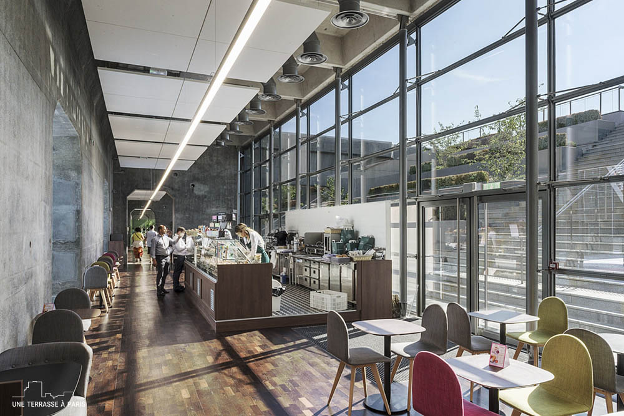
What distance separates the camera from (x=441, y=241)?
7.31 m

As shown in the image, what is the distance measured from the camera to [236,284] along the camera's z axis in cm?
673

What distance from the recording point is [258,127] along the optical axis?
1742cm

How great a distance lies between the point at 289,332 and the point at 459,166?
3.71m

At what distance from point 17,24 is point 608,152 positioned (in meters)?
5.79

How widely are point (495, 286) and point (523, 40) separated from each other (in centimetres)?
341

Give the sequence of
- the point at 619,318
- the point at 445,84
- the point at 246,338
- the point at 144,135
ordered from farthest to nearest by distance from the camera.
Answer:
the point at 144,135, the point at 445,84, the point at 246,338, the point at 619,318

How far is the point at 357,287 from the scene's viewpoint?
737 centimetres

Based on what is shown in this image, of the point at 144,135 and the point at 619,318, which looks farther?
the point at 144,135

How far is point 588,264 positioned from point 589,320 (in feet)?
2.15

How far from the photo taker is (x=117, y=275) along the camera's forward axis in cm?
1186

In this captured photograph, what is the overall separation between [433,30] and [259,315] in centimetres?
560

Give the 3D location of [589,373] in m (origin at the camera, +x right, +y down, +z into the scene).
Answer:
(1.82, 1.08, 2.87)

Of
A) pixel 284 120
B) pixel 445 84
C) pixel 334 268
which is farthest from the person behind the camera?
pixel 284 120

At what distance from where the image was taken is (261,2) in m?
3.18

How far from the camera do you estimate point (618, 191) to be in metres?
4.74

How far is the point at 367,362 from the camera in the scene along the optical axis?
3734mm

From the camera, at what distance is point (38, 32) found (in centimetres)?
409

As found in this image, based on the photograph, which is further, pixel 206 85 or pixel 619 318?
pixel 206 85

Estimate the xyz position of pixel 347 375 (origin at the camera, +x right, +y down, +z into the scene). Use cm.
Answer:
(37, 176, 461)

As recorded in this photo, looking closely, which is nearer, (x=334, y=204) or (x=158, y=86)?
(x=158, y=86)

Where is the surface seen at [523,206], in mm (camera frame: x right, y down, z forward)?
(2832, -25, 5871)

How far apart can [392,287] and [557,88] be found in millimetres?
4138
